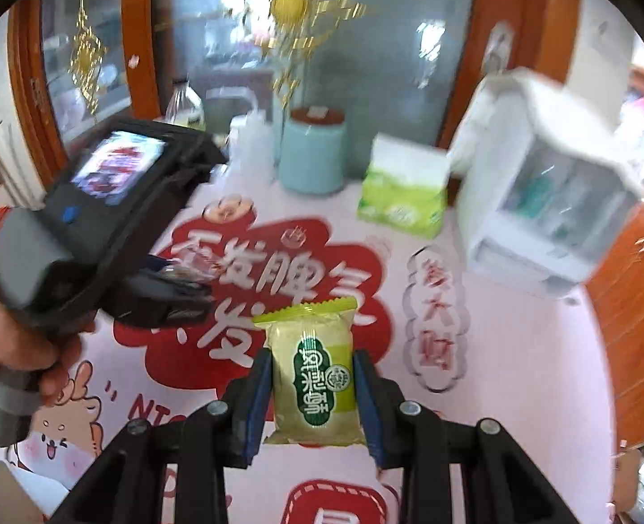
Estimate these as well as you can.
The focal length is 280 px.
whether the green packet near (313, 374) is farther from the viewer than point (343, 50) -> no
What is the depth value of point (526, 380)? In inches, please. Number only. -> 10.0
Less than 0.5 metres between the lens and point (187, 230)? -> yes
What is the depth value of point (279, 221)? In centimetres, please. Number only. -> 39.8
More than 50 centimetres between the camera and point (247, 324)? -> no
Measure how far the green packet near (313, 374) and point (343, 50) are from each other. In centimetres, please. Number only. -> 48.0
